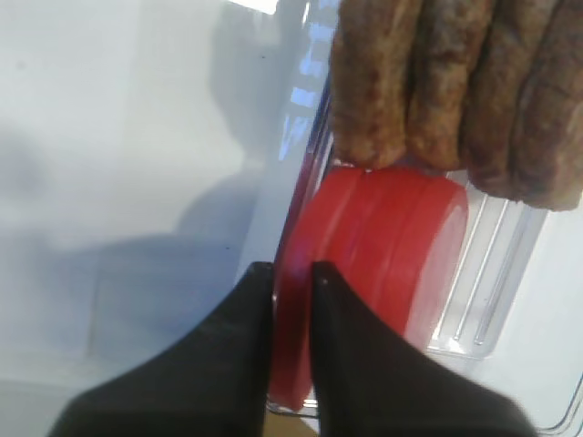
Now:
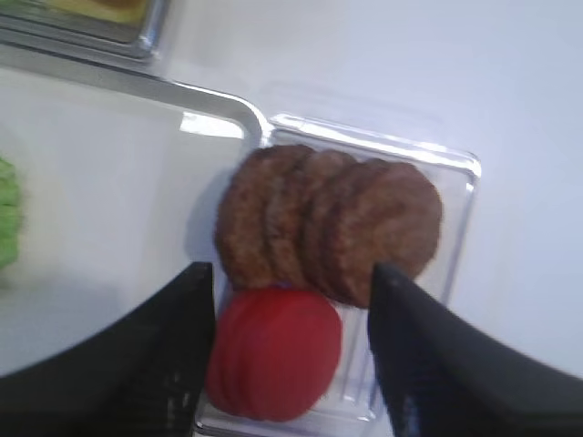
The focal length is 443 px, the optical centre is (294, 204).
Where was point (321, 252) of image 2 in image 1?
[527, 97]
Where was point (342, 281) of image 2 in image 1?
[548, 157]
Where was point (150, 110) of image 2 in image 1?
out of view
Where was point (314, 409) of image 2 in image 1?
hidden
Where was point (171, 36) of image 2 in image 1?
out of view
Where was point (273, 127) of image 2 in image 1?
out of view
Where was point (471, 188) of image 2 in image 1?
out of view
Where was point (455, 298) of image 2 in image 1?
out of view
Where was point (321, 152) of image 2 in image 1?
out of view
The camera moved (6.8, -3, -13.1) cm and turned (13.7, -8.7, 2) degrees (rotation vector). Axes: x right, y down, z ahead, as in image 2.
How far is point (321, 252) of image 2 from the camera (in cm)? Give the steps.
Match in image 1: (527, 97)
Lens distortion: small
With the camera's turn undone = (527, 97) rotated by (-13.7, 8.7, -2) degrees = (609, 190)
Shift in x = 609 - 321 = 288 px
Pixels from centre = 609 - 294 = 315 px
Depth = (focal length * move right - pixels from centre * move ahead) / shift = (443 * 6.8 - 315 * (-13.1)) / 288 = (3012.4 - (-4126.5)) / 288 = 7138.9 / 288 = 24.8 cm
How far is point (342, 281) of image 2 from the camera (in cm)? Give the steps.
Match in image 1: (548, 157)
Lens distortion: small
With the camera's turn undone = (548, 157) rotated by (-13.7, 8.7, -2) degrees = (647, 253)
Shift in x = 647 - 342 = 305 px
Pixels from centre = 647 - 294 = 353 px
Depth = (focal length * move right - pixels from centre * move ahead) / shift = (443 * 6.8 - 353 * (-13.1)) / 305 = (3012.4 - (-4624.3)) / 305 = 7636.7 / 305 = 25.0 cm
